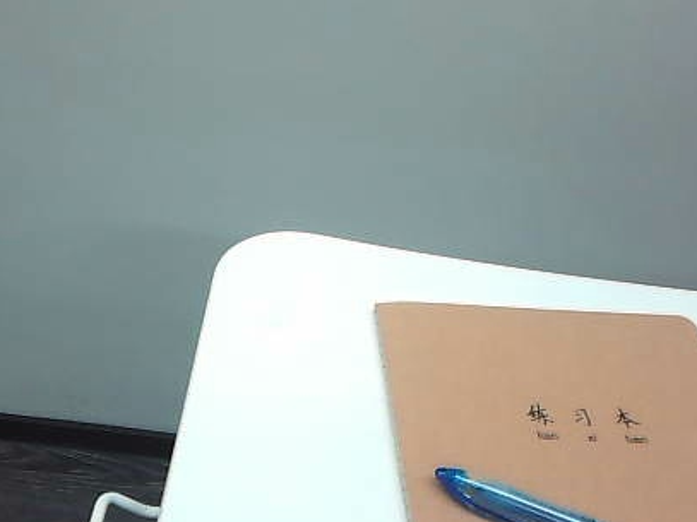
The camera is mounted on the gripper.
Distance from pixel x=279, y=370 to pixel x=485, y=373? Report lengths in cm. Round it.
11

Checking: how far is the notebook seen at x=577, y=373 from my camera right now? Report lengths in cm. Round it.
41

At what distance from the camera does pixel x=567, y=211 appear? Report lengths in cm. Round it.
88

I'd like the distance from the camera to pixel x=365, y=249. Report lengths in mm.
481

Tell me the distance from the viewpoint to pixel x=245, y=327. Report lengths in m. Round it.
0.41

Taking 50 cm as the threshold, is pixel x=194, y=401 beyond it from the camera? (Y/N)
N

